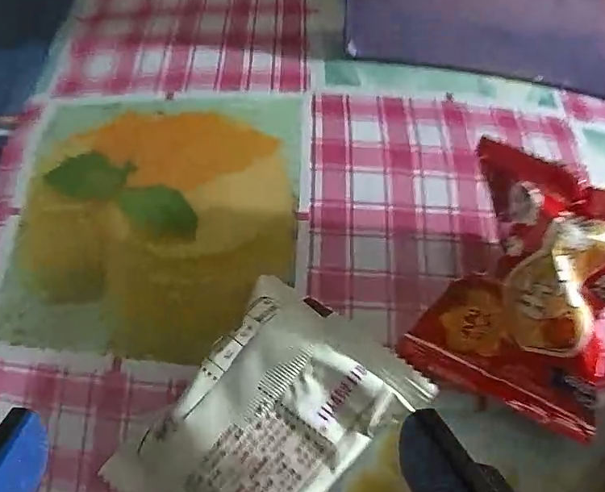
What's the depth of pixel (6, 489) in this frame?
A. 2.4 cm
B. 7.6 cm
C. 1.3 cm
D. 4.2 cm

B

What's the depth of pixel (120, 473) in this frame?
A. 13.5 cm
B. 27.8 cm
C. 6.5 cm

A

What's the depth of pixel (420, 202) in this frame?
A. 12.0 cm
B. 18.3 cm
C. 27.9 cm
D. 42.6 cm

B

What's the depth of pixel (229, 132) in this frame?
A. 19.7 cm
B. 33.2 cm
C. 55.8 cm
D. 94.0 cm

A

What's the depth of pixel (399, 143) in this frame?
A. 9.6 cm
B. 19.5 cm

B

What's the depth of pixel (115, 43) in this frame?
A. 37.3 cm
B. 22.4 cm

B

